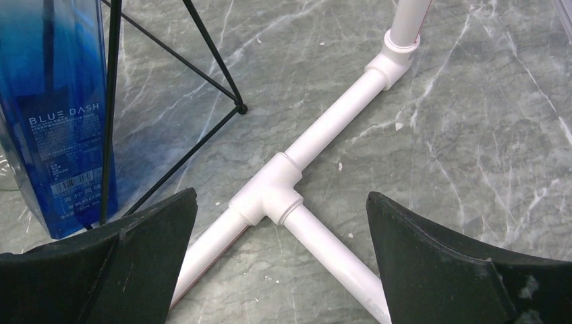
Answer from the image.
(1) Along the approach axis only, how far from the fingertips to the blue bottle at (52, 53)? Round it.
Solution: 8 cm.
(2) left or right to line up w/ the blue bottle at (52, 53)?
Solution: Left.
